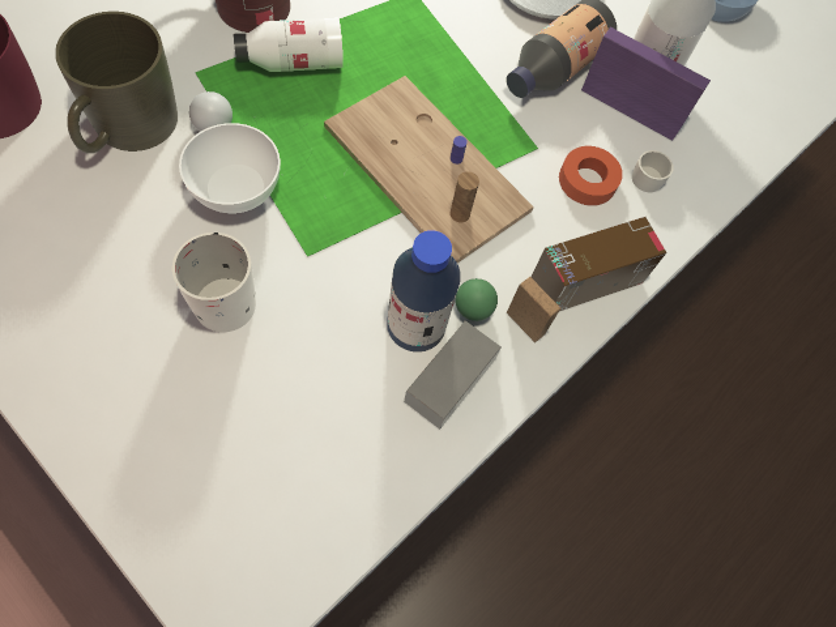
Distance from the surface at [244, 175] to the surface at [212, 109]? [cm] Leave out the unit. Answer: 7.1
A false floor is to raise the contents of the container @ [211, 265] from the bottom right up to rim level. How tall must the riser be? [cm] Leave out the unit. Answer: 7.4
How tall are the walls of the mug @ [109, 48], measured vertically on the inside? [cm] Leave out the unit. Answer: 9.1
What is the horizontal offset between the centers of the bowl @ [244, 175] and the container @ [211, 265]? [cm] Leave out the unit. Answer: 12.6
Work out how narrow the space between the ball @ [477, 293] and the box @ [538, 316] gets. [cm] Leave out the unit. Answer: 1.2
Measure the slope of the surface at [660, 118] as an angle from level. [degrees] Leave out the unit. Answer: 90
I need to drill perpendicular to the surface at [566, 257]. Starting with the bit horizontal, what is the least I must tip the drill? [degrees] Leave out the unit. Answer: 90
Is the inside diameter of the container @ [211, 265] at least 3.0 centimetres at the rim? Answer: yes
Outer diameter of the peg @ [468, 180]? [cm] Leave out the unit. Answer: 2.0
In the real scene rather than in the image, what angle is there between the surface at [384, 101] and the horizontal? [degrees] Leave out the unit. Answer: 0
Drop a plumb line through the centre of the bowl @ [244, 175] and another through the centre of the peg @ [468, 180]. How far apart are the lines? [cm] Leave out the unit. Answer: 22.5
